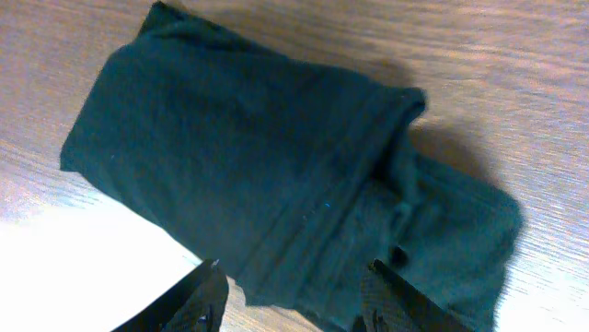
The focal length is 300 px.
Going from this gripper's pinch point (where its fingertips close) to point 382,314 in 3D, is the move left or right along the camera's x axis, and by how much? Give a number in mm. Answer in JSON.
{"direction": "right", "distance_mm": 24}

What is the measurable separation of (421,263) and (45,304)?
36.1 cm

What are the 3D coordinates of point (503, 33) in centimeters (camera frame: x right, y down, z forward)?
(10.3, -6.4, 14.3)

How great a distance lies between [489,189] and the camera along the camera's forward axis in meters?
0.136

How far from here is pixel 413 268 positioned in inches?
5.28

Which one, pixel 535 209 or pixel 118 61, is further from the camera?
pixel 118 61

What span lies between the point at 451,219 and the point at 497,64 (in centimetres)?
8.0

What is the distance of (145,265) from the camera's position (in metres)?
0.243

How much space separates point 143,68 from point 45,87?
176 mm

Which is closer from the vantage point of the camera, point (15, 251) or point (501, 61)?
point (501, 61)

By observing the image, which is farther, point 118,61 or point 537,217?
point 118,61

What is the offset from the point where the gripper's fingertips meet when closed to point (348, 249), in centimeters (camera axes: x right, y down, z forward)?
(2.7, 0.4, 4.4)

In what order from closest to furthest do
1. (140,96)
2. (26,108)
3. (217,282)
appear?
(217,282) < (140,96) < (26,108)

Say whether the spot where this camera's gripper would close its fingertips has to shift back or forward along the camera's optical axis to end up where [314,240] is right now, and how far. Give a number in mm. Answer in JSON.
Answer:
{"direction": "forward", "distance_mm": 48}

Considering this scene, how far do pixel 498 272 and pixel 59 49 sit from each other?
36.4 centimetres

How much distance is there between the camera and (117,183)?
0.177m

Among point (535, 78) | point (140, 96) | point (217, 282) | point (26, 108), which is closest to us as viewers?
point (217, 282)

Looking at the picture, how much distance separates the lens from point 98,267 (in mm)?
265

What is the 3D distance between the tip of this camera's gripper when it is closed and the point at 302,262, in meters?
0.052

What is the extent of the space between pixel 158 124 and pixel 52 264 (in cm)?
23.3

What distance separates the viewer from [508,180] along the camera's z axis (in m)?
0.146

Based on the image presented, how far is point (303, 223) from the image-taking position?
0.144 m

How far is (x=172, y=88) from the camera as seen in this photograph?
0.169 m

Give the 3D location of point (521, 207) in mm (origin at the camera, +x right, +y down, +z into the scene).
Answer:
(113, 21, 145)

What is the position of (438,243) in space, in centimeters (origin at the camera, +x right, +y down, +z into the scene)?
(6.5, 3.5, 13.2)

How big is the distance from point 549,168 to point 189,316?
0.544ft

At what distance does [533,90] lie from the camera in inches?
5.53
